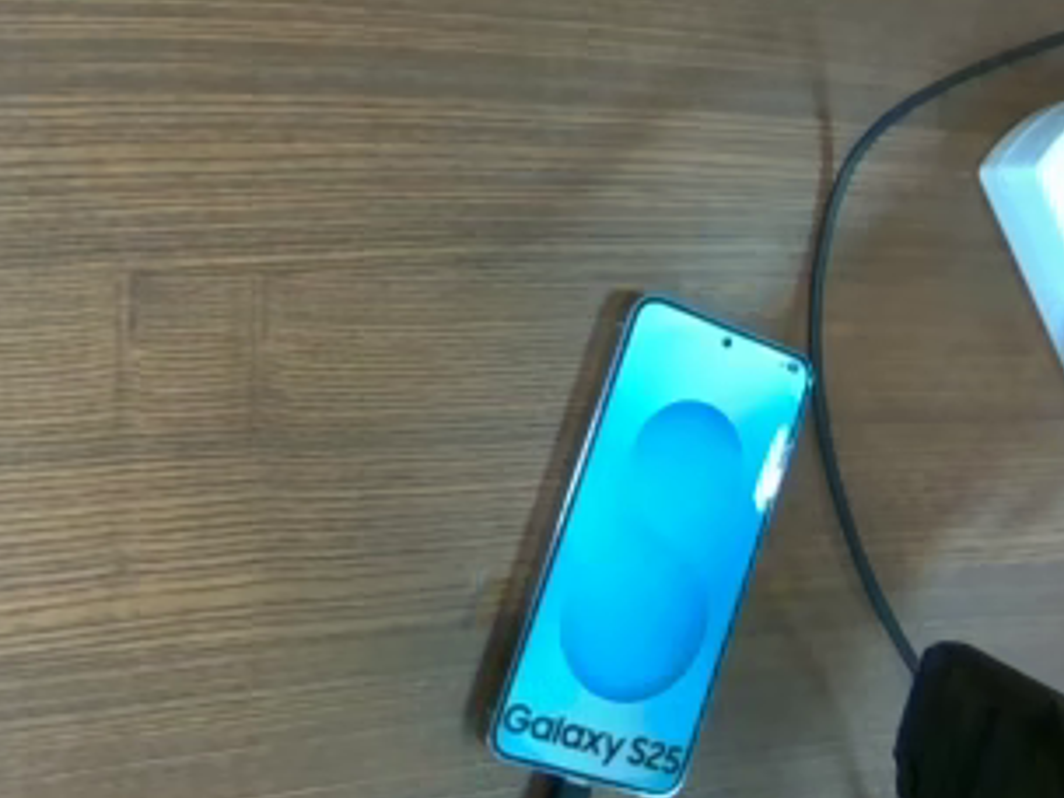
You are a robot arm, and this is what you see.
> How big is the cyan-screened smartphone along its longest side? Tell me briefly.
The object referred to as the cyan-screened smartphone is roughly 14.5 cm long.
